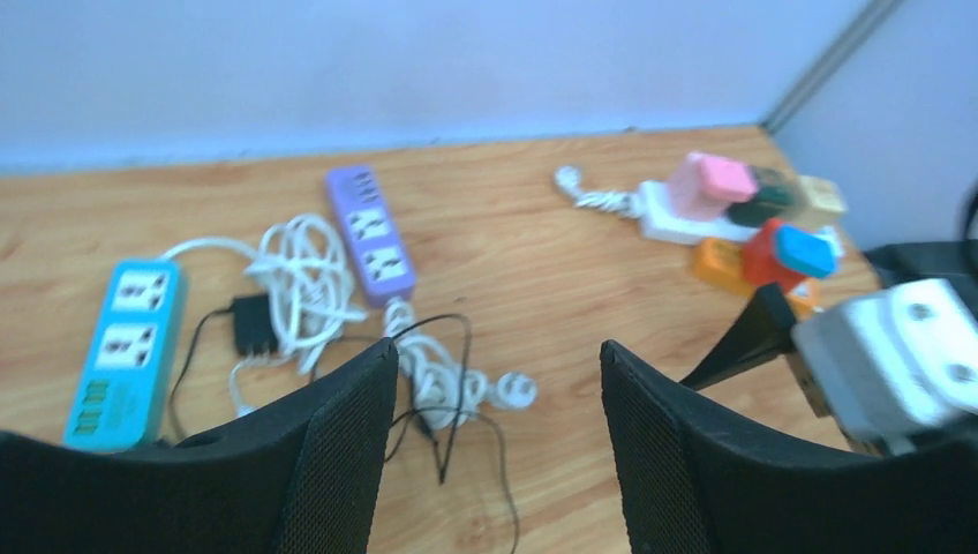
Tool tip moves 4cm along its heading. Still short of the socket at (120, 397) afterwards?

Yes

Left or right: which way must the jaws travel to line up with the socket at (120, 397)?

Left

